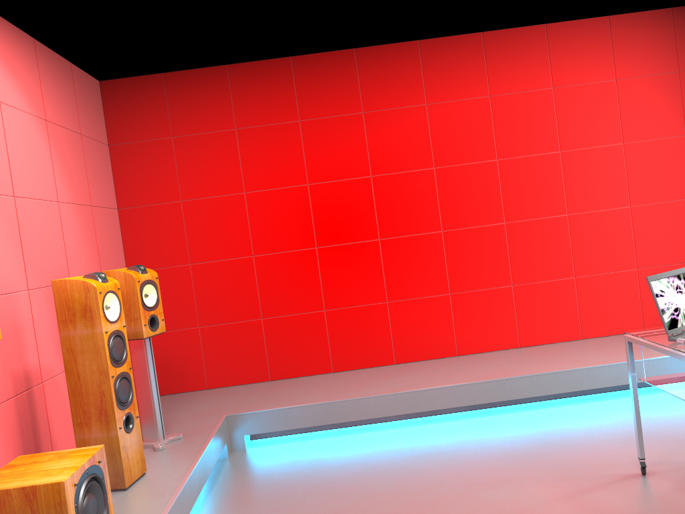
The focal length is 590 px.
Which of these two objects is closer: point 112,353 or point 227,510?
point 112,353

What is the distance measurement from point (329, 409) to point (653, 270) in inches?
111

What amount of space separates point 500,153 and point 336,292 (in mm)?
1689

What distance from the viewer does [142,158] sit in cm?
462

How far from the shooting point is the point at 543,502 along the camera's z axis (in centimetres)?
270

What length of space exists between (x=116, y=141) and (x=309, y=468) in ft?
9.48

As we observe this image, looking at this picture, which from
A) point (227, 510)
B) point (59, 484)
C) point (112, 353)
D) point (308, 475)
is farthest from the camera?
point (308, 475)

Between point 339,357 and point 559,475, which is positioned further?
point 339,357

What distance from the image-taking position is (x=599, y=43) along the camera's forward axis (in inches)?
183

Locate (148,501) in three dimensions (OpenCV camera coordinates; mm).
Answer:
(-875, 1101, 2672)

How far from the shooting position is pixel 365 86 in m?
4.62

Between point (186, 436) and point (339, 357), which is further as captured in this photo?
point (339, 357)

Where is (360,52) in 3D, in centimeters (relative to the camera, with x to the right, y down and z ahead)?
(14, -159, 461)

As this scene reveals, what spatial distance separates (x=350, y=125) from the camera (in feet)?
15.2

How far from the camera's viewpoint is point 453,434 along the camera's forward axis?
370 centimetres

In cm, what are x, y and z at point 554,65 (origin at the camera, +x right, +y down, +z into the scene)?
(166, -150, 464)

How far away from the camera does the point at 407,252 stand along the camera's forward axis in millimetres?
4675

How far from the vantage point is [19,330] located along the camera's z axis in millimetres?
3010

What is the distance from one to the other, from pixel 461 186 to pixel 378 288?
104 centimetres

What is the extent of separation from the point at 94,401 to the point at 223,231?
6.69 ft

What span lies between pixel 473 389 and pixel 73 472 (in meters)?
2.56

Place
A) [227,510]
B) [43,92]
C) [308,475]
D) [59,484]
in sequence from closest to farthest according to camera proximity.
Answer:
[59,484] < [227,510] < [308,475] < [43,92]

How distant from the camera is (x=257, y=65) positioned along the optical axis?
15.1ft
